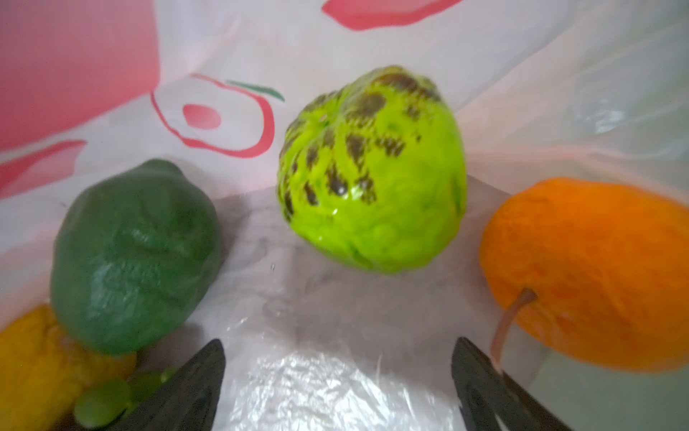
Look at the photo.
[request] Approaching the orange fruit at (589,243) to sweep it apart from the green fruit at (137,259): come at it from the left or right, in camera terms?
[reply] Left
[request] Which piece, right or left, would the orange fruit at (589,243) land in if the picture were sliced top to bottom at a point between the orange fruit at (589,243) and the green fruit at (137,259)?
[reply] Right
